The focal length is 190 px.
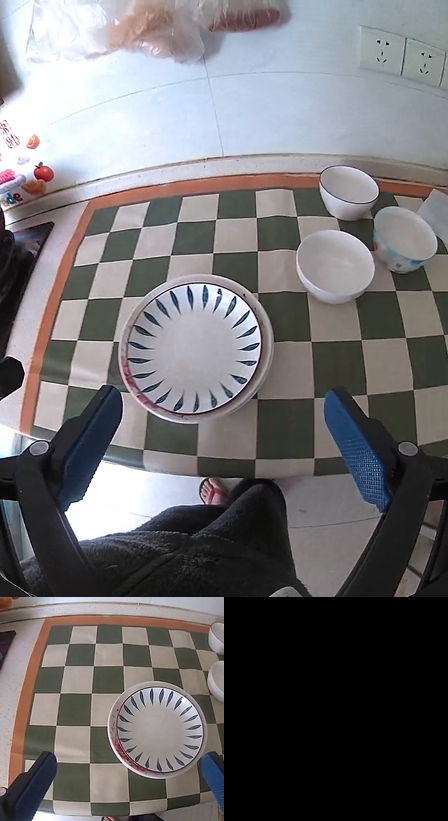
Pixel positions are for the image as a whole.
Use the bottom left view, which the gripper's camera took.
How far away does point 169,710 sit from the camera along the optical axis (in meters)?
0.399

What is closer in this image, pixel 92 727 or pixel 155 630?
pixel 92 727

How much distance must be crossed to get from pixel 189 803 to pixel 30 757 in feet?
1.161

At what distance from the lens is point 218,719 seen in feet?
1.365

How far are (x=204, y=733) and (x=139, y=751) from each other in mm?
142

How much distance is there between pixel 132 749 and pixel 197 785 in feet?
0.551

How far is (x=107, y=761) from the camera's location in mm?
371

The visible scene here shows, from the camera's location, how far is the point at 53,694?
434mm

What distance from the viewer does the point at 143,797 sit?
13.36 inches

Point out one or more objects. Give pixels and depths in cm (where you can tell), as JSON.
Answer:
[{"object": "dark-rimmed white bowl", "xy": [223, 637]}, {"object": "checked mat", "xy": [79, 688], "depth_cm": 44.3}]

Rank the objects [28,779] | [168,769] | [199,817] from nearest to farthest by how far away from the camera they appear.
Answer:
[28,779] < [168,769] < [199,817]

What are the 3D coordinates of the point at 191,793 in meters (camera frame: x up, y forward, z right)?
(-0.183, 0.341, 0.164)

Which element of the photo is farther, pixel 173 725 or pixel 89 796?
pixel 173 725

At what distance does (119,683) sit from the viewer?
451mm

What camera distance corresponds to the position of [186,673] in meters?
0.471

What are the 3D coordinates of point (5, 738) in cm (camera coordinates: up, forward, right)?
(-7.2, 38.2, -25.1)

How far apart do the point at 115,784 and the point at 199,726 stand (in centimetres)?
21.3

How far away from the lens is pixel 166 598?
19.70 inches
